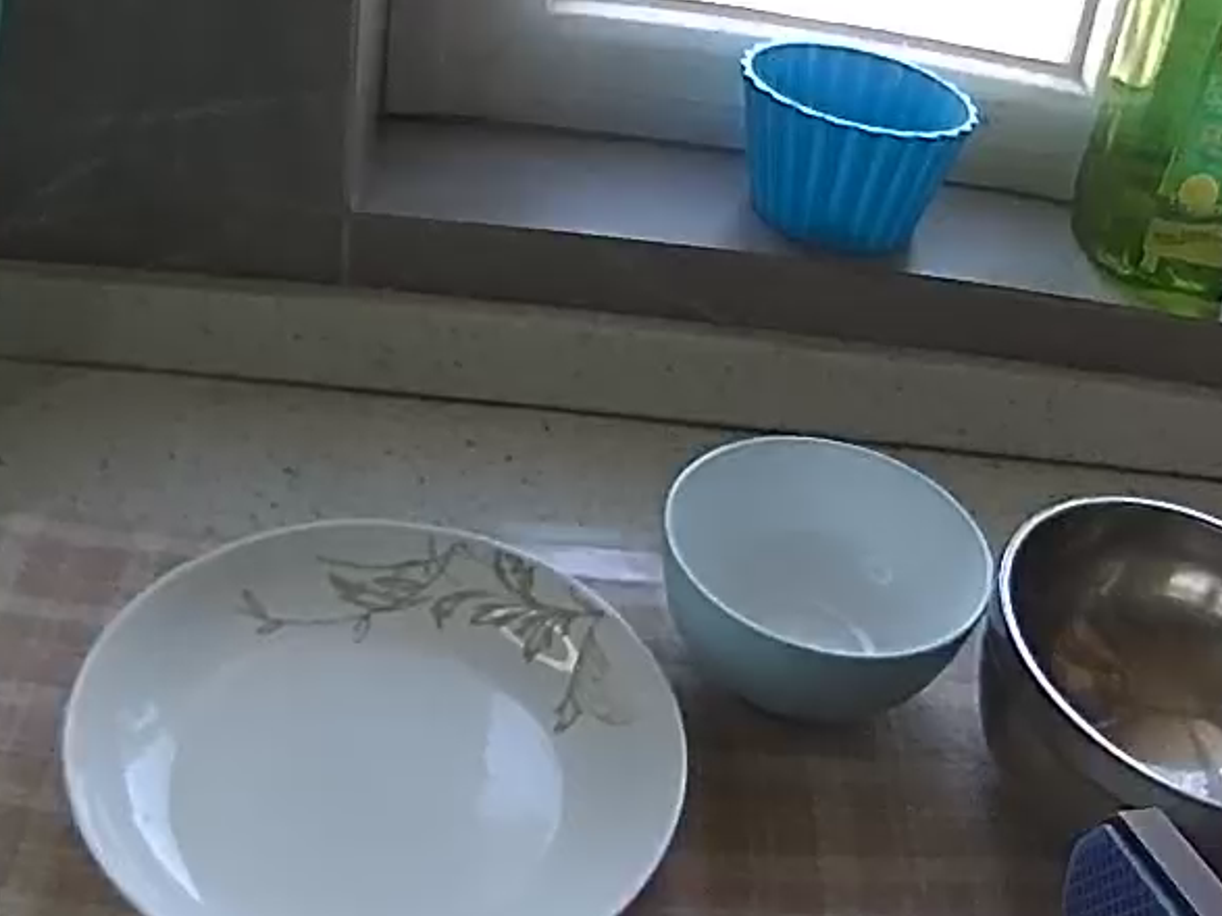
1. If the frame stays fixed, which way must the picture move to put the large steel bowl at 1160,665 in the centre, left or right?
left
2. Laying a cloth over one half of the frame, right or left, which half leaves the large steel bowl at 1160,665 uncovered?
left
